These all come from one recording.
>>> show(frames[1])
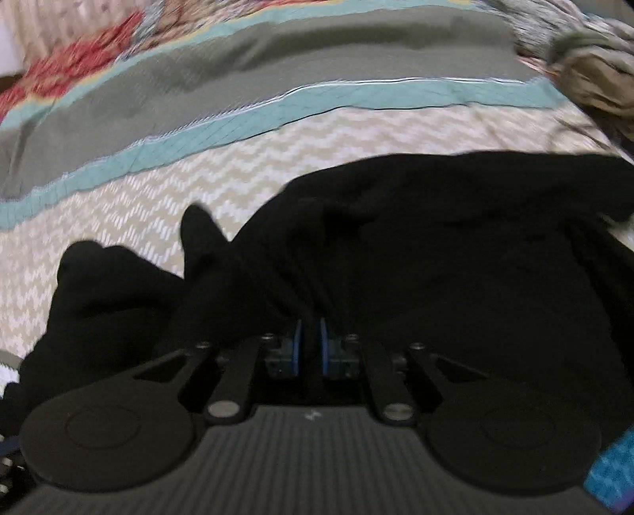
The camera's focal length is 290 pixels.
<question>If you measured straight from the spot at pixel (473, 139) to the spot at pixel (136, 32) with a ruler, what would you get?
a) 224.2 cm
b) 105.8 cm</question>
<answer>b</answer>
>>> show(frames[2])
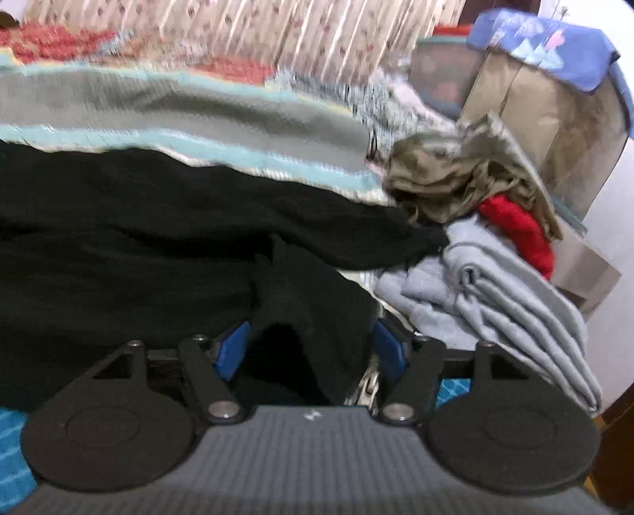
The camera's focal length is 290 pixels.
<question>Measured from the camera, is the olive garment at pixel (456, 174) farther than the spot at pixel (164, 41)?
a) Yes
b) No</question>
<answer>b</answer>
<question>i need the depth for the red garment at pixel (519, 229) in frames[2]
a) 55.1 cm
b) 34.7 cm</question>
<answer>b</answer>
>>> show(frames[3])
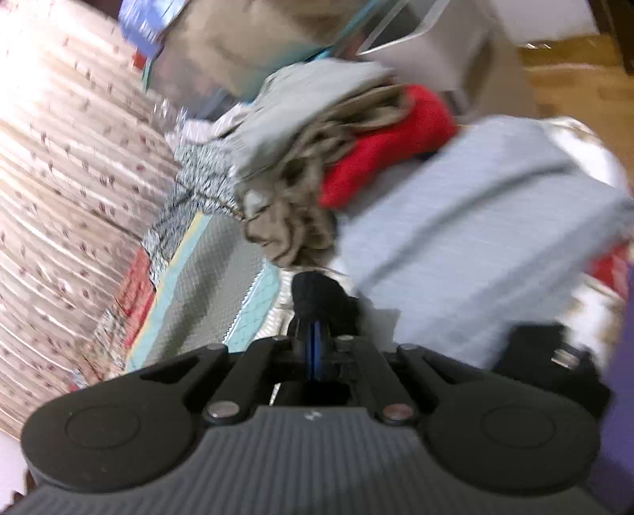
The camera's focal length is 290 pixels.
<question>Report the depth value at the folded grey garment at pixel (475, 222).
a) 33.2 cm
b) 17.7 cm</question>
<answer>b</answer>
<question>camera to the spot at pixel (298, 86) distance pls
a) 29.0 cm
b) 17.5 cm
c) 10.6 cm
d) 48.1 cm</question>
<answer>a</answer>
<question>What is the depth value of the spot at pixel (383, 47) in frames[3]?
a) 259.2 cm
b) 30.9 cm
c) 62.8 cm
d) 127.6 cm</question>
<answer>b</answer>
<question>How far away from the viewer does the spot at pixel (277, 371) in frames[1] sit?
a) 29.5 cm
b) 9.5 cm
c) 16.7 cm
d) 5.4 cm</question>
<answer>b</answer>
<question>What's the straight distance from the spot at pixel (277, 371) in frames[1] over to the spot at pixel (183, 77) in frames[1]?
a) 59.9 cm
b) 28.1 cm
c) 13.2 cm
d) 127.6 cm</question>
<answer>a</answer>
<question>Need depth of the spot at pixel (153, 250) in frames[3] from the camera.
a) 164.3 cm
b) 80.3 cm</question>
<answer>b</answer>
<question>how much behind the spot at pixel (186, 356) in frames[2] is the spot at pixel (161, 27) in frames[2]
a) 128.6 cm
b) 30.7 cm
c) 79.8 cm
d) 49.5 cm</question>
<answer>c</answer>
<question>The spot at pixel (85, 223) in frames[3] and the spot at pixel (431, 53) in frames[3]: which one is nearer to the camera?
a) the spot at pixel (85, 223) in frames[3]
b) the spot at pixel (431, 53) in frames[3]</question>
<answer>b</answer>
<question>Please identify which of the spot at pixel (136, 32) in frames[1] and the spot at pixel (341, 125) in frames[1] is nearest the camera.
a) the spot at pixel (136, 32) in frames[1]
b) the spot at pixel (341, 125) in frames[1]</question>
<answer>b</answer>
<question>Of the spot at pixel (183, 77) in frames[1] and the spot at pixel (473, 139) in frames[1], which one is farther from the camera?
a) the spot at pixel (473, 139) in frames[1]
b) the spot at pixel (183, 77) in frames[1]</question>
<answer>b</answer>
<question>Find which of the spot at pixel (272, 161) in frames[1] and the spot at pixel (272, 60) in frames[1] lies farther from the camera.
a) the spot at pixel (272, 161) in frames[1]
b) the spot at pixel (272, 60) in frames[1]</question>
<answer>b</answer>
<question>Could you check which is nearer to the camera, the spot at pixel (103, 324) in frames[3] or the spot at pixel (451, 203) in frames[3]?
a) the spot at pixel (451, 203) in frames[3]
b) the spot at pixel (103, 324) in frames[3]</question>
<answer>a</answer>
